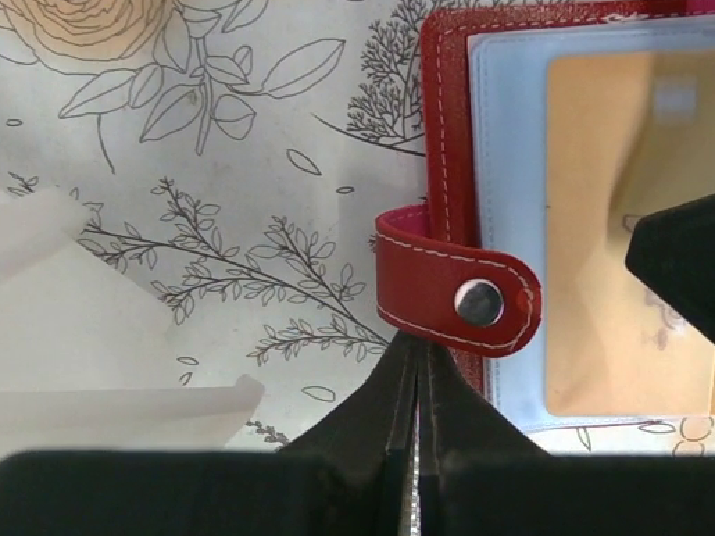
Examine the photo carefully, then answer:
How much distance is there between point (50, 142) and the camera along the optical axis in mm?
139

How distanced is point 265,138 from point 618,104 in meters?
0.077

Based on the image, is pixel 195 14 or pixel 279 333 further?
pixel 279 333

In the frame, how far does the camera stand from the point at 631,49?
117mm

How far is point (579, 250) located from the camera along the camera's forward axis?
0.130m

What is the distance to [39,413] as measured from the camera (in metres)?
0.088

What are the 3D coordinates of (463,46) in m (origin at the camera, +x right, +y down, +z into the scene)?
(0.023, -0.047, 0.125)

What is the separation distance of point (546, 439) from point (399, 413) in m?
0.084

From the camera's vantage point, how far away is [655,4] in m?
0.123

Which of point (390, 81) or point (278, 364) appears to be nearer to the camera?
point (390, 81)

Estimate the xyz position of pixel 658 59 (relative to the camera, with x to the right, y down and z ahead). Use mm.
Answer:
(62, -43, 115)

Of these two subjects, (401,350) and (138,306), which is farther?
(138,306)

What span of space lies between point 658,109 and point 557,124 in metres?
0.021

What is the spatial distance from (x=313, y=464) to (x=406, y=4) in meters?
0.115

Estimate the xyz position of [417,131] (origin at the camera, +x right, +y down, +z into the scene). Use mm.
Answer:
(14, -31, 135)

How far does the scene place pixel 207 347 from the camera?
154mm

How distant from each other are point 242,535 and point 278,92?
11.5cm

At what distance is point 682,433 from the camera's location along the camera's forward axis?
157mm

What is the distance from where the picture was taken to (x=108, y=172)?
0.141 metres

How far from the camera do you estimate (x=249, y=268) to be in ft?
0.482

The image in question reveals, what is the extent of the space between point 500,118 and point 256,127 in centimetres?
5.4
